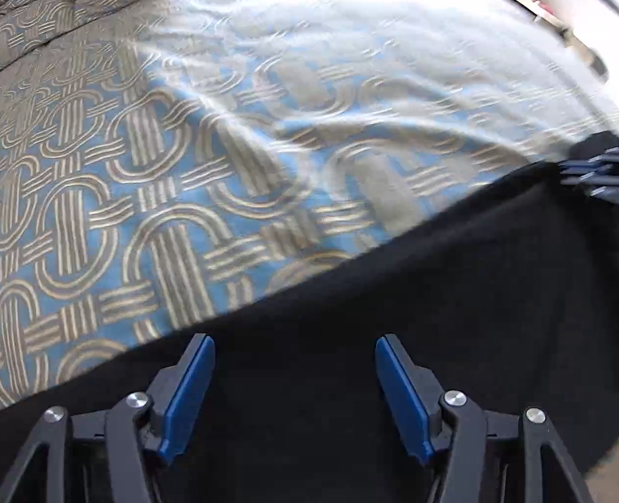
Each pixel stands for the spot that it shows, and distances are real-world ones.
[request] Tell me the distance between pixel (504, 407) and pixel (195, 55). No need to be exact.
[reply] 33 centimetres
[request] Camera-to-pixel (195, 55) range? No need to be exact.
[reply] 20 centimetres
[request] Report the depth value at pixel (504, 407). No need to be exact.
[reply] 12 centimetres
